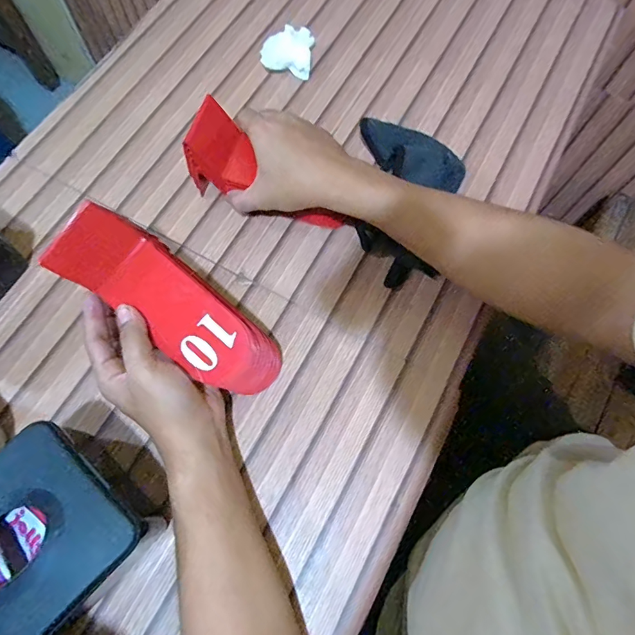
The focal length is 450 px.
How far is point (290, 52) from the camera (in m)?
0.532
